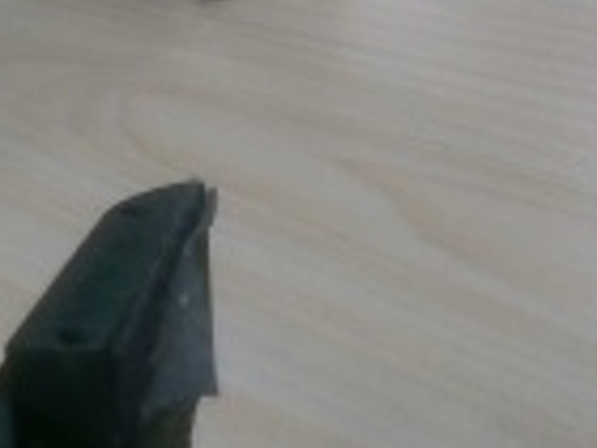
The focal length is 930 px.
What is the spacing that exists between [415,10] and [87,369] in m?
0.231

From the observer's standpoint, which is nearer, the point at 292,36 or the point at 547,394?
the point at 547,394

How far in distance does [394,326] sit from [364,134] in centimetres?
6.7

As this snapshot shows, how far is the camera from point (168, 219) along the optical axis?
91 mm

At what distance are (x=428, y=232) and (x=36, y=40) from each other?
155 millimetres

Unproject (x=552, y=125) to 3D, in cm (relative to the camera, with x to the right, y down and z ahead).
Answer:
(6.3, -2.4, 22.6)

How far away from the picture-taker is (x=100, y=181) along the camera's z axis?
9.05 inches

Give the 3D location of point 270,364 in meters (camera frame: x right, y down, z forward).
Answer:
(-0.005, 0.026, 0.178)

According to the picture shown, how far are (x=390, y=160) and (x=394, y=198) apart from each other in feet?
0.050

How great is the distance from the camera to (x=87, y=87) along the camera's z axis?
0.266 m

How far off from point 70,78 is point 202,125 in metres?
0.052

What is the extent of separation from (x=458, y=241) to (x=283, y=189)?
1.77 inches

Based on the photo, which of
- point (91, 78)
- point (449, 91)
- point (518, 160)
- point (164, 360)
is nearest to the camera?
point (164, 360)

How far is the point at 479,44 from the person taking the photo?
260 mm

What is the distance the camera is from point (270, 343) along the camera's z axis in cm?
18.2

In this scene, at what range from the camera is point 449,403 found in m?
0.165

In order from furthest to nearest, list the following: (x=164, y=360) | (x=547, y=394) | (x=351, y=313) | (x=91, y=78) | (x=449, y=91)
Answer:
1. (x=91, y=78)
2. (x=449, y=91)
3. (x=351, y=313)
4. (x=547, y=394)
5. (x=164, y=360)

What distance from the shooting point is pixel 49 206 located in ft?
0.735

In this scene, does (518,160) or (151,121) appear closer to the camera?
(518,160)

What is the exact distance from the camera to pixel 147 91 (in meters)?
0.261

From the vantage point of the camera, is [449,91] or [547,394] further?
[449,91]

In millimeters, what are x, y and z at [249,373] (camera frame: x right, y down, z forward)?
(-9, 28, 177)

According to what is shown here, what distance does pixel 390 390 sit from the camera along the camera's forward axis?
0.169m
